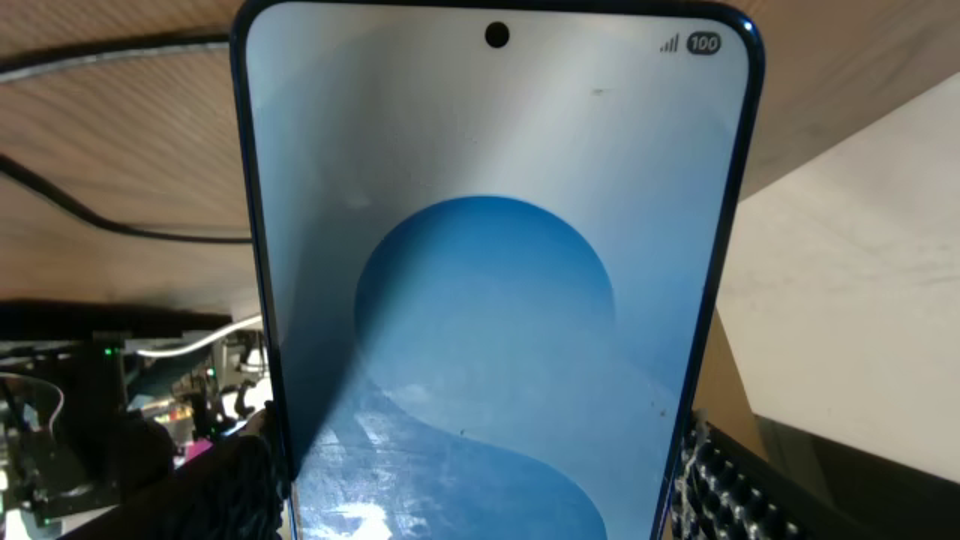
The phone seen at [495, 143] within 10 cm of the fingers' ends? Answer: yep
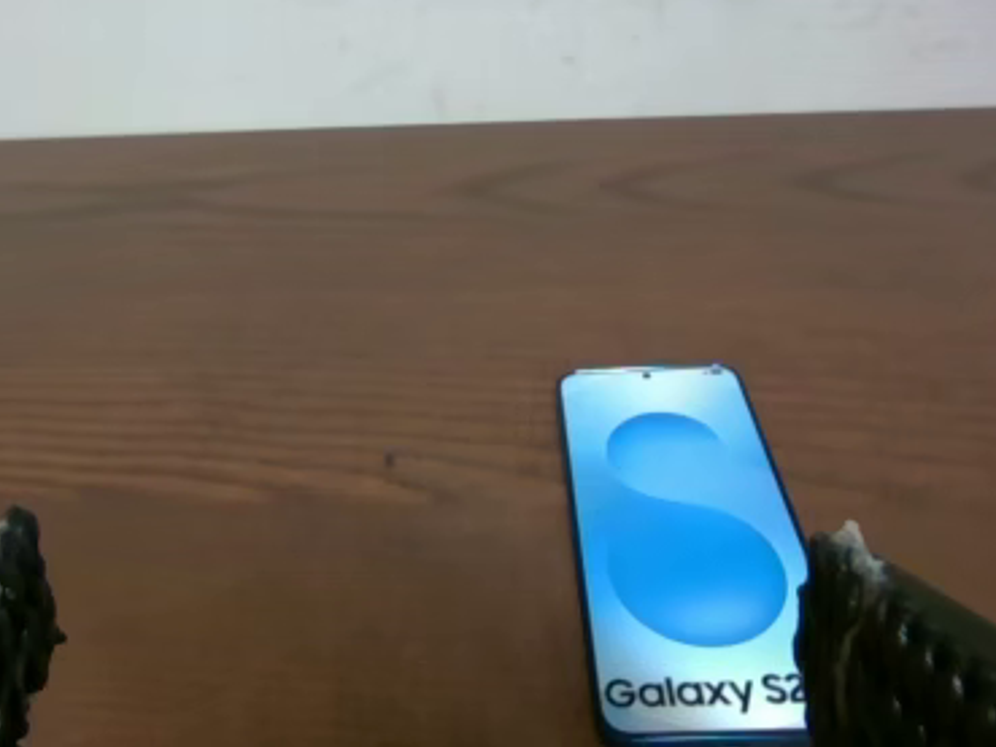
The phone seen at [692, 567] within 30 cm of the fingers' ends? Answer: yep
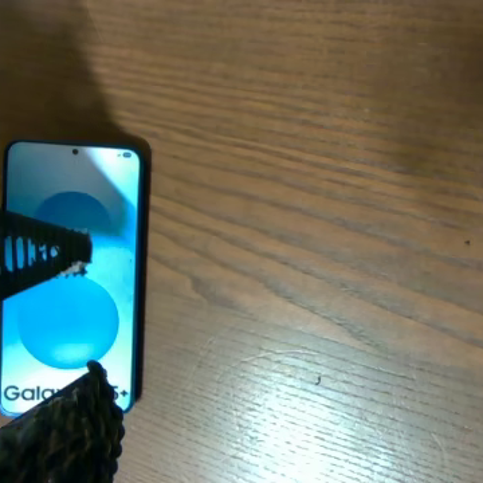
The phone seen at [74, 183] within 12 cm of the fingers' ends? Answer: nope
